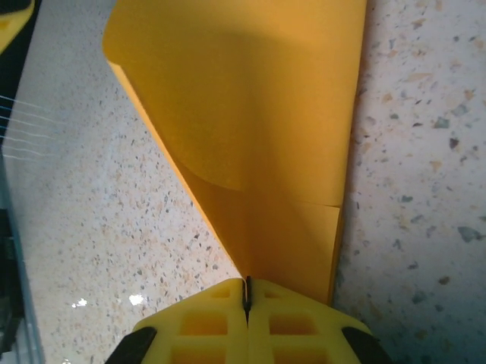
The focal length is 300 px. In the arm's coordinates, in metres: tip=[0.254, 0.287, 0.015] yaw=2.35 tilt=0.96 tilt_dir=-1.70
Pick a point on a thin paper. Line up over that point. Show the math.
Thin paper: at (250, 129)
Going straight down, the gripper lands at: (265, 292)
Gap right in the image ≈ 0.006 m (as if seen from straight overhead; perspective puts the point's pixel left of the landing spot)
Gap up in the image ≈ 0.053 m
Image right, in the arm's axes = (cos(yaw), sin(yaw)) = (cos(2.35), sin(2.35)) = (-0.703, 0.711)
Image up, in the arm's axes = (-sin(yaw), cos(yaw)) = (-0.711, -0.703)
Move = gap right · image right + gap up · image up = 0.006 · (-0.703, 0.711) + 0.053 · (-0.711, -0.703) = (-0.042, -0.033) m
Target = tip + move = (0.254, 0.287) + (-0.042, -0.033) = (0.212, 0.254) m
Distance to move = √((-0.042)² + (-0.033)²) = 0.053 m
Lined up before moving (within 0.02 m)? 0.053 ≥ 0.02, so no
